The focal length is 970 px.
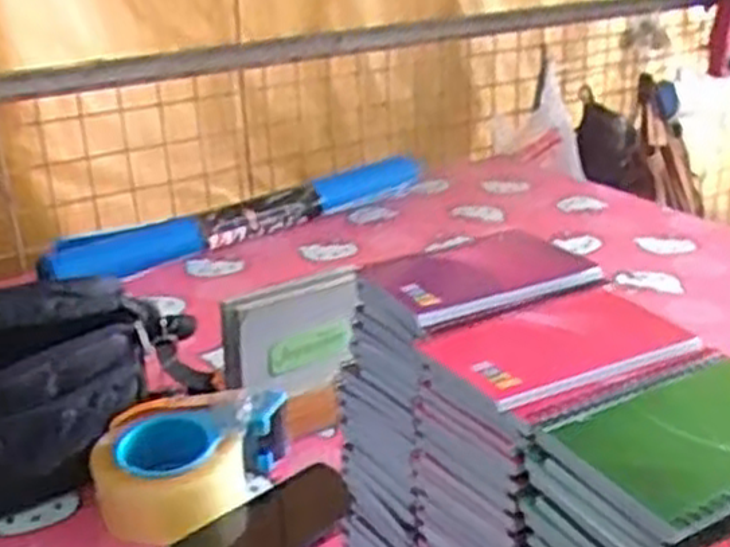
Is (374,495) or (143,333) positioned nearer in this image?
(374,495)

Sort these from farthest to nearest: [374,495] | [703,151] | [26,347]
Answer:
[703,151] > [26,347] > [374,495]

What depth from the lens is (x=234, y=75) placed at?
1.42 metres

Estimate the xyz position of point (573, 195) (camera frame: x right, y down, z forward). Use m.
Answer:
(0.320, -0.120, 1.489)

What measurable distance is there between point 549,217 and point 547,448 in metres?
1.01

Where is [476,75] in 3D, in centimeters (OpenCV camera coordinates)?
(19.3, -34.1, 168.4)

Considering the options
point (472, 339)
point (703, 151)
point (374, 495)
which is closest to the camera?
point (472, 339)

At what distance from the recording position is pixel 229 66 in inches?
55.88

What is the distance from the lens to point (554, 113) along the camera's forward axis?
69.48 inches

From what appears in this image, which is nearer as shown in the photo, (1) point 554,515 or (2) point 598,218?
(1) point 554,515

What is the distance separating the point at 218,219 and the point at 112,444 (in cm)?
57.7

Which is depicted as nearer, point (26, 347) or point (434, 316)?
point (434, 316)

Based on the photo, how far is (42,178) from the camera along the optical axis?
54.74 inches

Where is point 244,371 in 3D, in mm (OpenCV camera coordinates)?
(-113, 92, 915)

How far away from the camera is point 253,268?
1.31 metres

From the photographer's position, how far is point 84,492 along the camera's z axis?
804mm

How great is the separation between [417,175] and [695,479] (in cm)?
114.8

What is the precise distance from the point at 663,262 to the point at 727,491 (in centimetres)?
91.5

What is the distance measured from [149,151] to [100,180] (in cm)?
8.3

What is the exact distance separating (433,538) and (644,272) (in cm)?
75.4

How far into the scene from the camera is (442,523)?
54.3 centimetres

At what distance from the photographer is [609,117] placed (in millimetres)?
1693

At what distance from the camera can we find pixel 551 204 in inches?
57.44
